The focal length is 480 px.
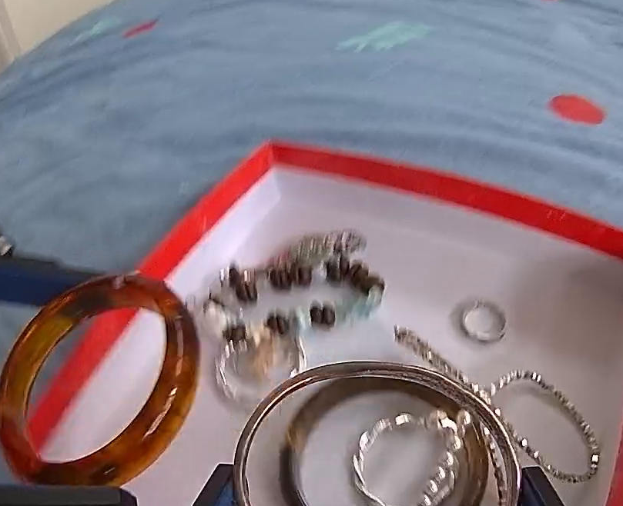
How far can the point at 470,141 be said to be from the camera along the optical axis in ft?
0.943

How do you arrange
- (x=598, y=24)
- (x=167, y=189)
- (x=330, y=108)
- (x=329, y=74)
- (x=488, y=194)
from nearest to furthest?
(x=488, y=194) < (x=167, y=189) < (x=330, y=108) < (x=329, y=74) < (x=598, y=24)

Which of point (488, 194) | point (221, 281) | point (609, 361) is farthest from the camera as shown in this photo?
point (221, 281)

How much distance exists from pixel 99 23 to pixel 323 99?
2.018ft

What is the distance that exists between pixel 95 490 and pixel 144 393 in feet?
0.320

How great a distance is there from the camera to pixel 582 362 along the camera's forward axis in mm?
169

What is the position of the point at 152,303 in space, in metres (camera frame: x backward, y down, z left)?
(-0.143, 0.014, 0.050)

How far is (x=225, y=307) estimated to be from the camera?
8.75 inches

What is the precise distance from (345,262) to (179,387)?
11.9 centimetres

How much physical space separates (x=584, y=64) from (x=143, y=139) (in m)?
0.398

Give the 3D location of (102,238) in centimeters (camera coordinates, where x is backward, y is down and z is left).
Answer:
(-26.9, -1.3, 12.6)

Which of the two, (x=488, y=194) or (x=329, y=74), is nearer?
(x=488, y=194)

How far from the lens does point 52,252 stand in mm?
274

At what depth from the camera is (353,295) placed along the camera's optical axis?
0.217 m

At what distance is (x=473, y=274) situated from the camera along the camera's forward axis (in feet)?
0.703

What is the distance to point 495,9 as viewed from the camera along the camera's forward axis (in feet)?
1.625

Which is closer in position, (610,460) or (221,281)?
(610,460)

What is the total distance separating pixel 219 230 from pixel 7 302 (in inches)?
4.62

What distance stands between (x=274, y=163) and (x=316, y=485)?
0.565 ft

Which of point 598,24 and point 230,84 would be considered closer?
point 230,84

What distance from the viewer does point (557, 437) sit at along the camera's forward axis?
150 millimetres

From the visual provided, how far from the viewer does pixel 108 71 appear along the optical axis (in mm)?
481

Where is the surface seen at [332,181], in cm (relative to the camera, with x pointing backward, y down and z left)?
(-25.2, -3.8, -1.0)
